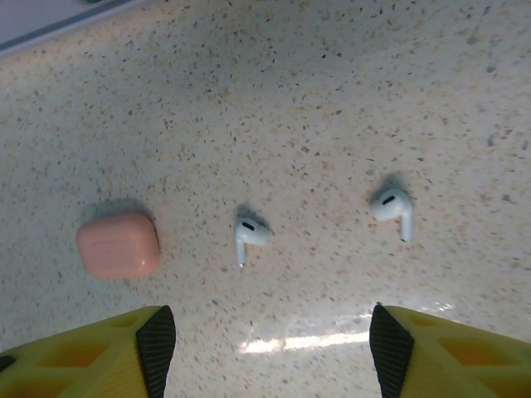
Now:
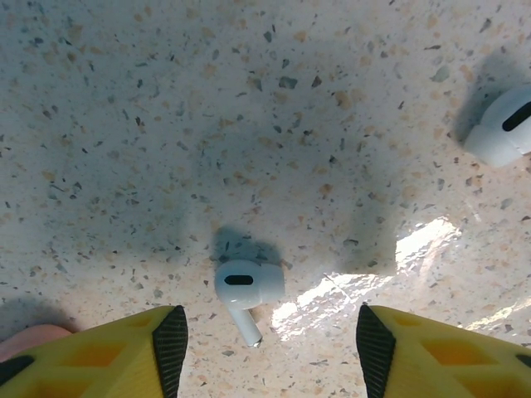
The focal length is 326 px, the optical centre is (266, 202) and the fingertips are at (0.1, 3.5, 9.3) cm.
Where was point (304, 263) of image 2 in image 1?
[283, 235]
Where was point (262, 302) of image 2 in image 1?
[254, 242]
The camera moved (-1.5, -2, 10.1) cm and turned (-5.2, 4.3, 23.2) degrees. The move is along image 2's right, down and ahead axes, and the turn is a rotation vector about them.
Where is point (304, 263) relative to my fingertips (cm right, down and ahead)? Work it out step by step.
Same point in image 1: (283, 235)
Lens distortion: small
Without the rotation = (283, 235) rotated by (5.2, -4.3, -23.2) degrees = (265, 202)
Parallax in y = 202 - 263 = -61 px
Pixels from centre = 202 - 202 = 0 px
Depth = (focal length · move down - pixels from centre · move ahead) / parallax = (326 · (-2) - 0 · 10.1) / (-61) = (-652 - 0) / (-61) = -652 / (-61) = 10.7 cm
Right of the camera = (x - centre x) · depth / focal length = (304 - 266) · 10.7 / 326 = 1.2 cm
Down from the camera = (y - centre y) · depth / focal length = (263 - 202) · 10.7 / 326 = 2.0 cm
From the fingertips = (right, down, depth) - fingertips = (1.2, 2.0, 10.7) - (0.1, 3.5, 9.3) = (1.1, -1.5, 1.4) cm
Would closing now pinch that exact spot? no
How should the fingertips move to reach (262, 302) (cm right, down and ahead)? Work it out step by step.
Same point in image 1: (254, 242)
Lens distortion: small
Without the rotation = (254, 242) rotated by (5.2, -4.3, -23.2) degrees = (241, 219)
Parallax in y = 219 - 302 = -83 px
Pixels from centre = 219 - 202 = 17 px
Depth = (focal length · move down - pixels from centre · move ahead) / parallax = (326 · (-2) - 17 · 10.1) / (-83) = (-652 - 171.7) / (-83) = -823.7 / (-83) = 9.9 cm
Right of the camera = (x - centre x) · depth / focal length = (262 - 266) · 9.9 / 326 = -0.1 cm
Down from the camera = (y - centre y) · depth / focal length = (302 - 202) · 9.9 / 326 = 3.0 cm
From the fingertips = (right, down, depth) - fingertips = (-0.1, 3.0, 9.9) - (0.1, 3.5, 9.3) = (-0.2, -0.5, 0.6) cm
Would closing now pinch that exact spot? maybe
